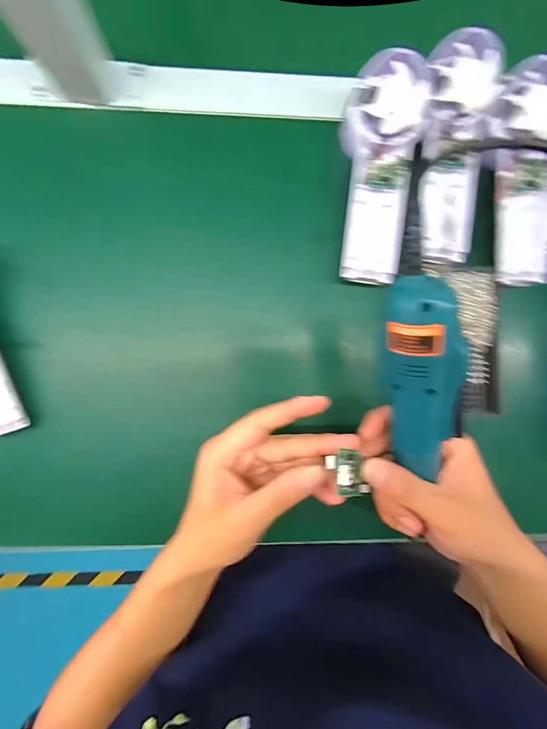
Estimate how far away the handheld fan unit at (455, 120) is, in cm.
28.0
